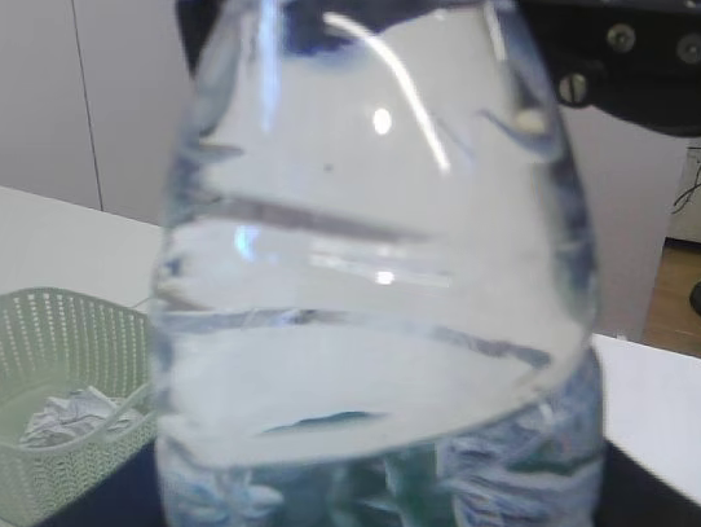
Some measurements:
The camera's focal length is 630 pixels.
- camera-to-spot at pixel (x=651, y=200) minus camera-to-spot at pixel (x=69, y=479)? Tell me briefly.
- by 4.1 ft
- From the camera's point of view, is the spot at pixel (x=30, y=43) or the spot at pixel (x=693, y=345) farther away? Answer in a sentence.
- The spot at pixel (x=693, y=345) is deeper.
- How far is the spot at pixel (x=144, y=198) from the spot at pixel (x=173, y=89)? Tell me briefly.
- Around 0.9 ft.
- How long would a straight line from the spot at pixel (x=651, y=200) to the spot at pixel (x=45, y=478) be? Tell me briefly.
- 5.3 ft
